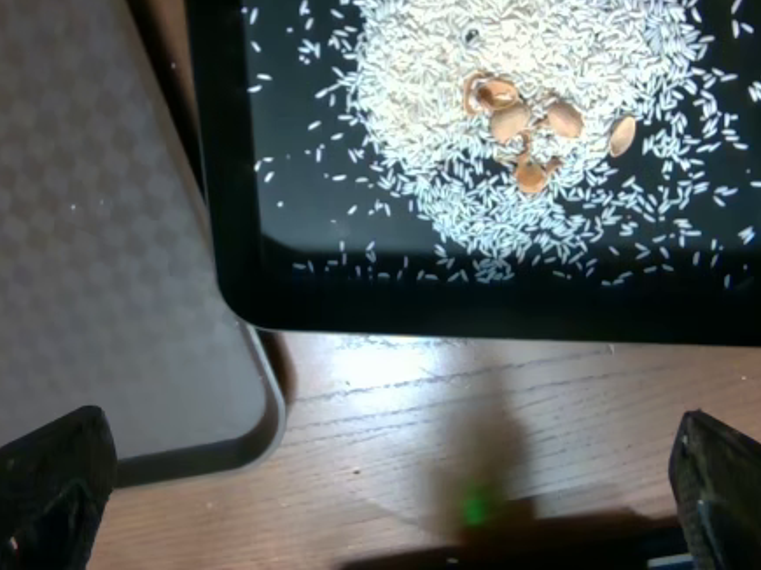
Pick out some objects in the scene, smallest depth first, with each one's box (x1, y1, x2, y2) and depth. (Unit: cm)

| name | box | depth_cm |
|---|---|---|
| brown nut shell | [476, 79, 520, 112] | 25.4 |
| brown nut shell | [546, 101, 584, 138] | 25.5 |
| brown nut shell | [609, 115, 637, 157] | 25.6 |
| brown nut shell | [490, 103, 532, 143] | 25.8 |
| brown nut shell | [514, 152, 549, 194] | 26.7 |

